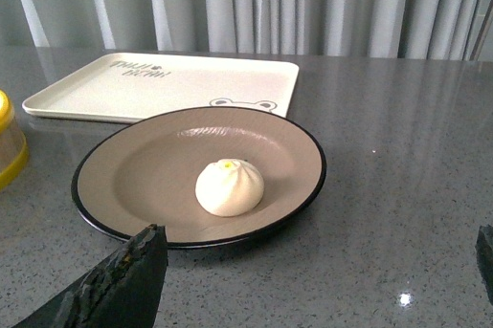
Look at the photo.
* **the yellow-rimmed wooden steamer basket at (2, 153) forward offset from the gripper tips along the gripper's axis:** 0.25 m
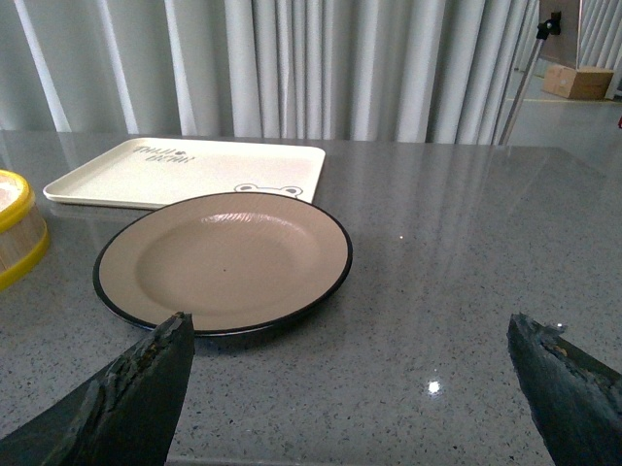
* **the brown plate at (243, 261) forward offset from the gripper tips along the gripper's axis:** 0.24 m
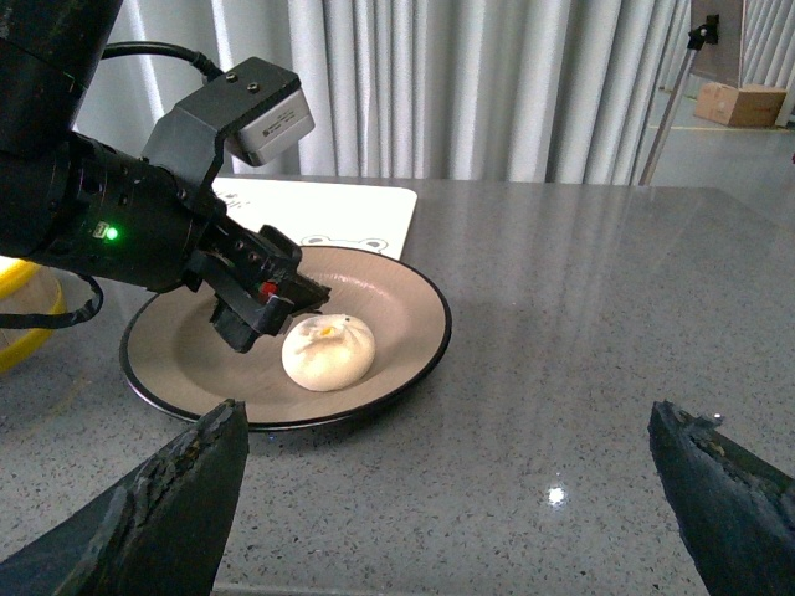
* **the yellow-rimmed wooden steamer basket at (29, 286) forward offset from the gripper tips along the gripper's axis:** 0.26 m
